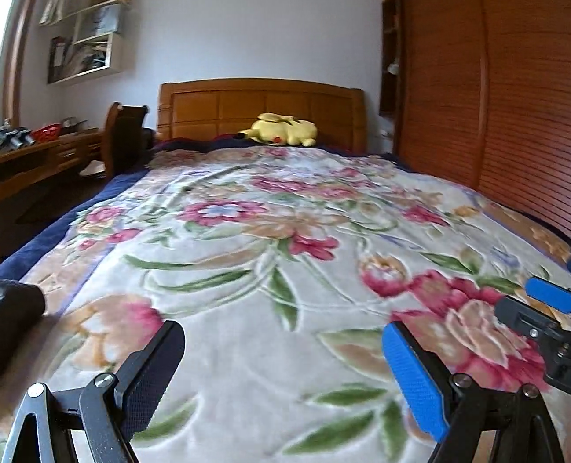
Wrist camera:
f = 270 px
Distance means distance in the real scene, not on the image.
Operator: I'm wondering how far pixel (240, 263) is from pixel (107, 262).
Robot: Somewhere around 8.7 inches.
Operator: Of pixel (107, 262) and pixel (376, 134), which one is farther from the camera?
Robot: Pixel (376, 134), I'd say.
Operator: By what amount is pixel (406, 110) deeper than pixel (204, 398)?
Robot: About 48.5 inches further away.
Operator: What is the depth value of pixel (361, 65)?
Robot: About 65.5 inches.
